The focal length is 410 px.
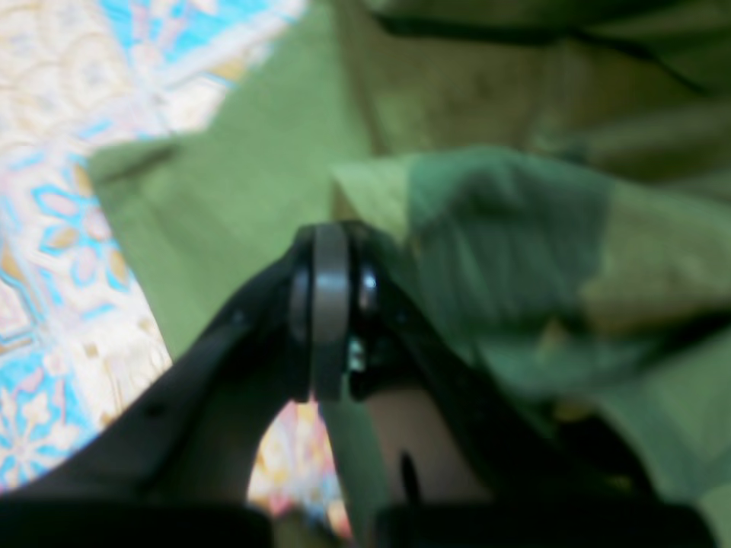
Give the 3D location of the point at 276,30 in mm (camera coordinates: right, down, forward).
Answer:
(-36, -97, 162)

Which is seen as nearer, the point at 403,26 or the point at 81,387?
the point at 403,26

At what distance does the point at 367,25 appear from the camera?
15.8 centimetres

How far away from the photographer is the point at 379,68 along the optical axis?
161mm

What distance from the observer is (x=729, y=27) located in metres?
0.135

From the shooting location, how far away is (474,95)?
15.9 centimetres

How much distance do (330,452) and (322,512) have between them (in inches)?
1.09

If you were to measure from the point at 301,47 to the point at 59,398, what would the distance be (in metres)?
0.200

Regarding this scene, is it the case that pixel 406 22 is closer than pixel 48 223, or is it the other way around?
pixel 406 22

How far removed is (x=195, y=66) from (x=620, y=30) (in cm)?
15.8

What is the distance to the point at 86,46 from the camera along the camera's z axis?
0.177m

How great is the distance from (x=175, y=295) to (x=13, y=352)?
0.335ft

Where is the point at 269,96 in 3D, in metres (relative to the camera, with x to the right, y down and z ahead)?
(-0.039, -0.072, 0.165)

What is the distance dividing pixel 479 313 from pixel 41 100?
0.219m

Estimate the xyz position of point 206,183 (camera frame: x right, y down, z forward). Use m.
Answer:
(-0.068, -0.039, 0.172)

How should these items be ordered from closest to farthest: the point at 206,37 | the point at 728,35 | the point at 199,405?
the point at 199,405 < the point at 728,35 < the point at 206,37

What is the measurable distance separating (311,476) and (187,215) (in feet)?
0.405

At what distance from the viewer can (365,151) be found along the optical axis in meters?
0.166

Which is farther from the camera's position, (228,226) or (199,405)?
(228,226)

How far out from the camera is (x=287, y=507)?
174 mm

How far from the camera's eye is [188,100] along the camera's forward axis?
171 millimetres

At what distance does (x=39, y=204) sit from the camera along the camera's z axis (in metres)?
0.187

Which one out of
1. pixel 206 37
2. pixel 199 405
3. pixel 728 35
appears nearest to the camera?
pixel 199 405
